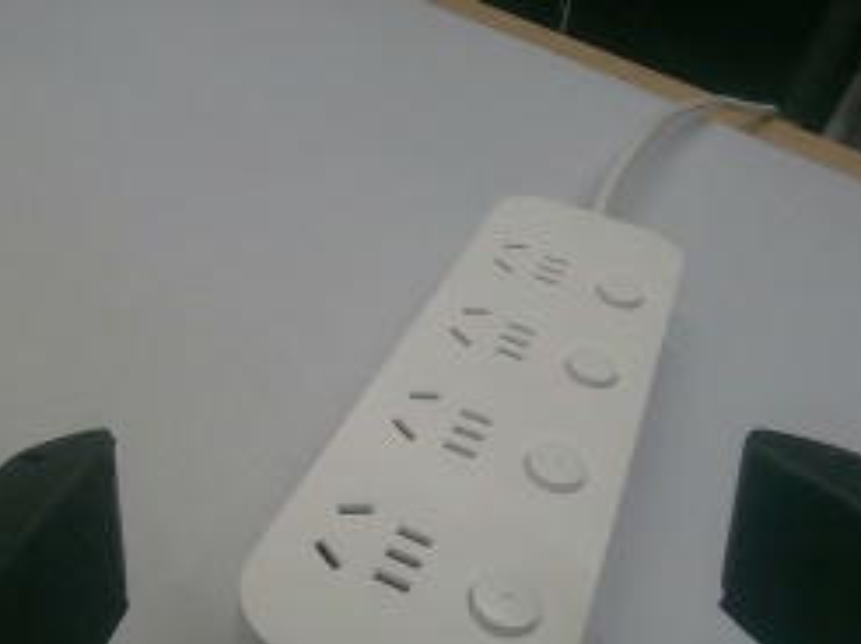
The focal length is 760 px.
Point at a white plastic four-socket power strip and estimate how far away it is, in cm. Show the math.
Location: (470, 502)
Opposite edges: (351, 409), (622, 483)
Size in pixels = sqrt((622 - 351)**2 + (483 - 409)**2) = 281 px
Real size ~ 6.6 cm
Distance from the camera = focal length * real size / size in pixels = 760 * 6.6 / 281 = 17.9 cm
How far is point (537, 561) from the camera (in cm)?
16.0
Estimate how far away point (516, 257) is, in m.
0.244
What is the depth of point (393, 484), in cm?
17.1
